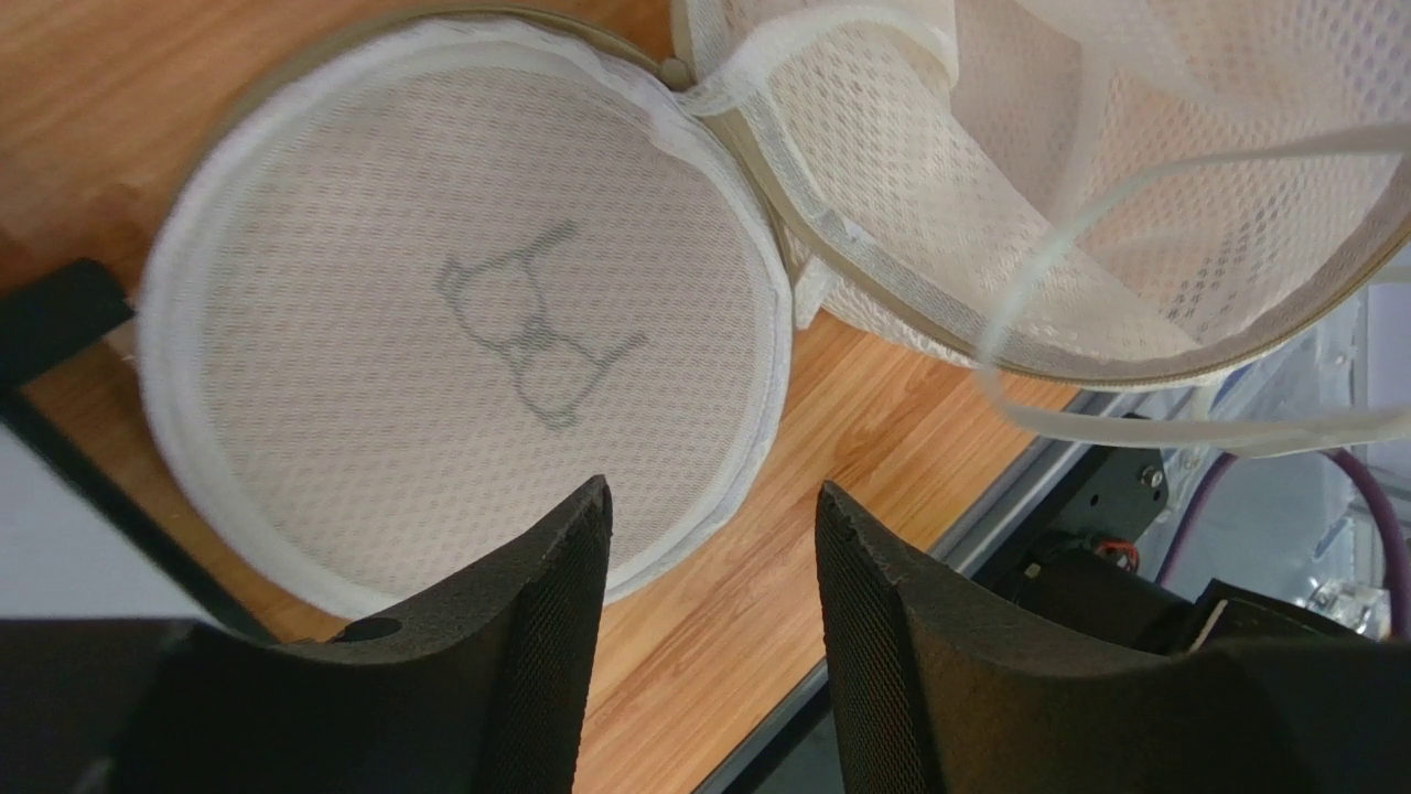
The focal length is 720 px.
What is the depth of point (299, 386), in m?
0.168
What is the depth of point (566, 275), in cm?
19.2
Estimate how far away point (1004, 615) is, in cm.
8.1
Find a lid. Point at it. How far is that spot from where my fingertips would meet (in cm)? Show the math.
Where the fingertips would meet: at (712, 495), depth: about 14.9 cm
Lid: at (465, 331), depth: about 18.4 cm
Forward = object depth - fingertip depth = 18.4 - 14.9 = 3.5 cm
Right of the fingertips: about -6.4 cm
Down from the fingertips: about -3.8 cm
Straight-line distance = sqrt(forward^2 + right^2 + down^2) = sqrt(3.5^2 + (-6.4)^2 + (-3.8)^2) = 8.2 cm
